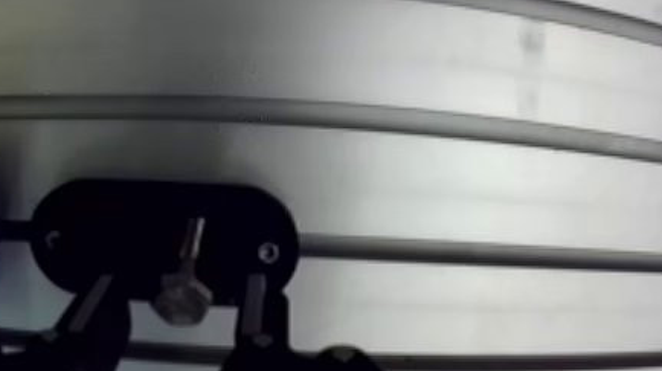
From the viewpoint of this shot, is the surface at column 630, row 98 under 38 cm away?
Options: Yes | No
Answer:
Yes
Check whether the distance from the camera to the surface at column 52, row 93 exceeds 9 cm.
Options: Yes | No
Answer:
Yes
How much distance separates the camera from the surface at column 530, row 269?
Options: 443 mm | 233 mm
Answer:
233 mm
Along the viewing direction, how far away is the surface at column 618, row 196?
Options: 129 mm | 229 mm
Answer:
229 mm
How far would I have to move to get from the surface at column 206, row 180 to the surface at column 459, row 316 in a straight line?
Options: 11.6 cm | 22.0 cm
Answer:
11.6 cm
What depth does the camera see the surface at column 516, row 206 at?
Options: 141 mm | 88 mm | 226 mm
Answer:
226 mm
